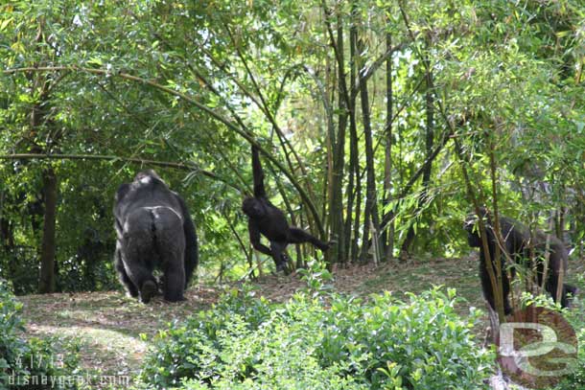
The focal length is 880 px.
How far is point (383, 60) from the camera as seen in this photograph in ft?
25.8

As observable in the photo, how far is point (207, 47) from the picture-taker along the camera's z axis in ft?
29.6

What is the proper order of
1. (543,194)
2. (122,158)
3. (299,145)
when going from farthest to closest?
1. (299,145)
2. (122,158)
3. (543,194)

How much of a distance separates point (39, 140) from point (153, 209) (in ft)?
7.57

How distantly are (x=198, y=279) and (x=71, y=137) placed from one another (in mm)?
6225

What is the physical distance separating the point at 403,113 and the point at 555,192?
4.53 meters

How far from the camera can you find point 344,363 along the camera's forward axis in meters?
3.78

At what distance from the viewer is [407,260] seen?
28.6ft

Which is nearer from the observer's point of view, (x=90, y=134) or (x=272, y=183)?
(x=90, y=134)

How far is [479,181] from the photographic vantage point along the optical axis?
567 cm

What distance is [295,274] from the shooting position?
28.6ft

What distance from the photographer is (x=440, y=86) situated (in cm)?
501

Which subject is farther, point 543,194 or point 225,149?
point 225,149

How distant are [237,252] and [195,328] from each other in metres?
8.54

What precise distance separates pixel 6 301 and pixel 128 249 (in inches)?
107

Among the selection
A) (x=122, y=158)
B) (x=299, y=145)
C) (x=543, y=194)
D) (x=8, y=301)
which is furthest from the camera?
(x=299, y=145)

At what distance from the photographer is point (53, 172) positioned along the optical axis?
925 cm

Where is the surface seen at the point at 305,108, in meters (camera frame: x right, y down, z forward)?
(0.13, -0.90, 9.16)

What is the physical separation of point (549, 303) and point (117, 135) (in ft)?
16.1

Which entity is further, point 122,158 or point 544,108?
point 122,158

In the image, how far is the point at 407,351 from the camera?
399 cm

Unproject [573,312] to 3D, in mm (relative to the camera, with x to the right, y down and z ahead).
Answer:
(1815, 763, 5715)

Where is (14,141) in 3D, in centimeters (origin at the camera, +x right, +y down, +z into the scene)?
(-272, -53, 866)
